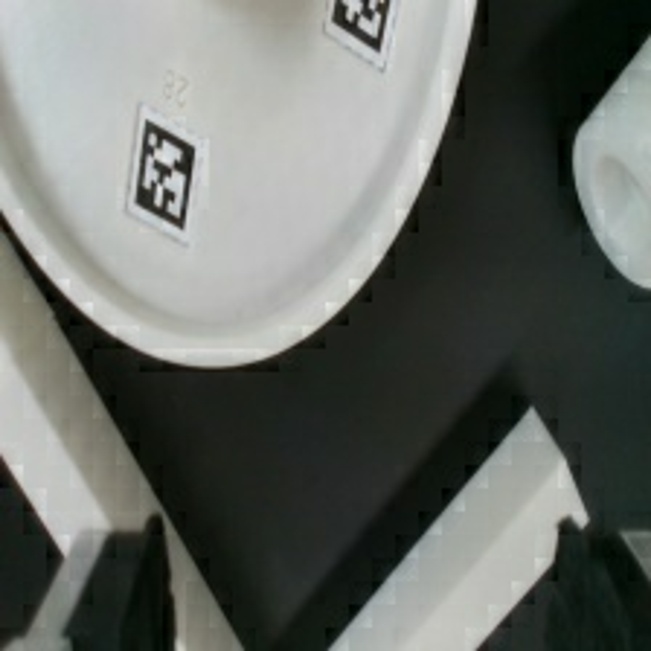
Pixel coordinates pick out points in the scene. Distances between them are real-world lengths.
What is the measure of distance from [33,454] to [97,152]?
0.070 meters

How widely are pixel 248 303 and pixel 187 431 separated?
0.045 meters

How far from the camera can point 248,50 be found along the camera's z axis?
17.6 cm

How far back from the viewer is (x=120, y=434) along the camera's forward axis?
0.198 meters

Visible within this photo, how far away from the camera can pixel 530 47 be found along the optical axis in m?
0.182

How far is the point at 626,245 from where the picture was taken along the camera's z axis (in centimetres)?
18.3

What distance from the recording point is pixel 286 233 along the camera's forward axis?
0.615 feet

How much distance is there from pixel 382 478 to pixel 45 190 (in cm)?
15.4

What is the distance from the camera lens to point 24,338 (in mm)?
178

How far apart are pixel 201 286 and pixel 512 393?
5.46 inches

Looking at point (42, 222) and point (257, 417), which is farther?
point (257, 417)

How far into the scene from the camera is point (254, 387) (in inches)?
7.96

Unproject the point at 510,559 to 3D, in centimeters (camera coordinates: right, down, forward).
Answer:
(7.4, 5.5, 19.0)

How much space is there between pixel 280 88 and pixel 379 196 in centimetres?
4.6

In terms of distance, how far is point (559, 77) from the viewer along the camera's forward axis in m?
0.185

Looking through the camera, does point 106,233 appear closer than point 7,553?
Yes

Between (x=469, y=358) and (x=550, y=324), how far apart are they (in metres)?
0.036

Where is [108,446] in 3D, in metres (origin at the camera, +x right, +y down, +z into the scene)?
(-0.091, 0.029, 0.189)

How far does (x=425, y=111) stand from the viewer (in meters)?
0.182

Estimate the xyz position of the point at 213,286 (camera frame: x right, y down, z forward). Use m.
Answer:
(-0.048, -0.008, 0.190)

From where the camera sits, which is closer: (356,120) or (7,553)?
(356,120)
